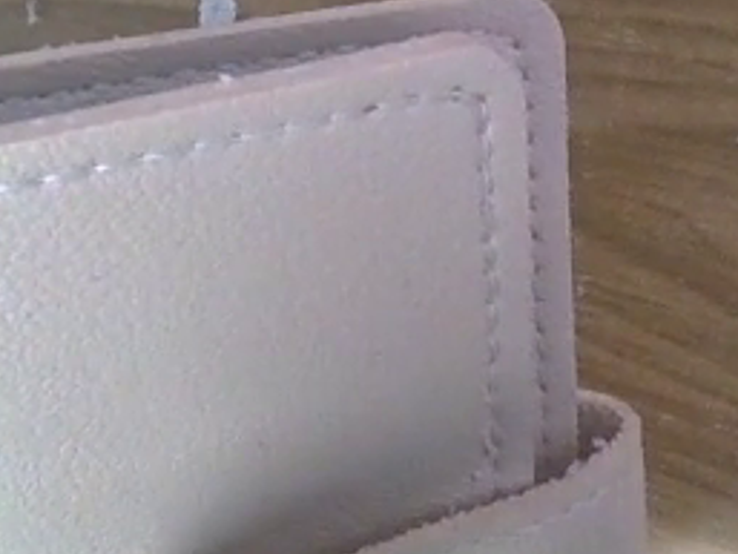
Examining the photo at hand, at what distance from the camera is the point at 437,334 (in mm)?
80

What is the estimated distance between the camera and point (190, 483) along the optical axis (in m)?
0.08

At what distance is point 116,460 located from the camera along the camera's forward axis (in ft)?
0.27

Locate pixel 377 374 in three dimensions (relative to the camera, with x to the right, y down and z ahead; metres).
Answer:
(0.001, 0.007, 0.081)

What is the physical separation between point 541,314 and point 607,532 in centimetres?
2.0

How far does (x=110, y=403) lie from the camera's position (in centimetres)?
7.9

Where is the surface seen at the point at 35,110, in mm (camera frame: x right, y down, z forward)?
(-22, -11, 77)

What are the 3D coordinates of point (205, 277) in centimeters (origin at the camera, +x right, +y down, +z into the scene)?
(-1.1, 0.0, 7.6)

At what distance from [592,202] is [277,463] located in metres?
0.06

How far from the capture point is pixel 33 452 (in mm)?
80

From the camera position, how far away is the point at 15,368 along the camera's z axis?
0.255 ft

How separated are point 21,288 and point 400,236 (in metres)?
0.03

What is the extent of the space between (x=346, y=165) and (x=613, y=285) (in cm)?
6.3

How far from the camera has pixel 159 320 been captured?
3.05 inches

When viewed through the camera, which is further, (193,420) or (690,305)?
(690,305)

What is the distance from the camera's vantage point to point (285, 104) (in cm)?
7.3

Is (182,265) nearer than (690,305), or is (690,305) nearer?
(182,265)

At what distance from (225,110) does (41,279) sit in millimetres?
16

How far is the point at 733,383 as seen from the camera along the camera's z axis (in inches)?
4.89
